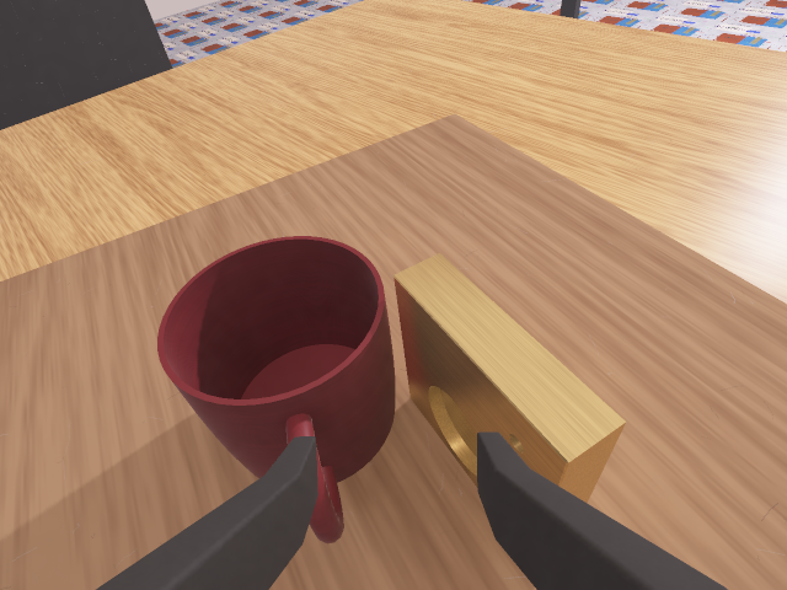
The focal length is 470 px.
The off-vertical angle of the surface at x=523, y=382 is 90 degrees.
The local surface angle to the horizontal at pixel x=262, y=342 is 86 degrees.
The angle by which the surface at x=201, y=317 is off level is 90 degrees.
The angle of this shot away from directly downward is 45 degrees.
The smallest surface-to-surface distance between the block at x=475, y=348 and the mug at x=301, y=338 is 0.2 inches.
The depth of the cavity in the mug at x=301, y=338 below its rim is 3.1 inches.
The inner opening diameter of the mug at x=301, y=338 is 3.6 inches.
